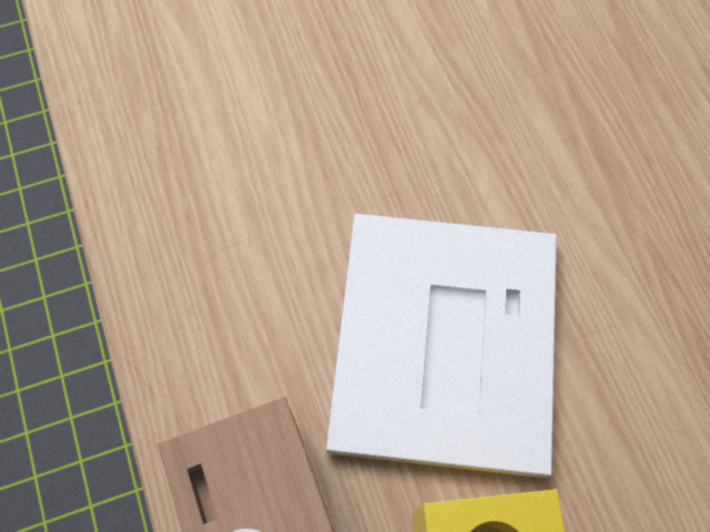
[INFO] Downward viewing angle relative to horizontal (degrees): 69°
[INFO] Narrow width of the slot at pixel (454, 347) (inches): 1 in
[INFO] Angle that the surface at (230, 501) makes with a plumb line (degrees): 90°
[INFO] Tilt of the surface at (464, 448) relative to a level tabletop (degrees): 0°
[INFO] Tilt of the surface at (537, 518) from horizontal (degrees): 0°
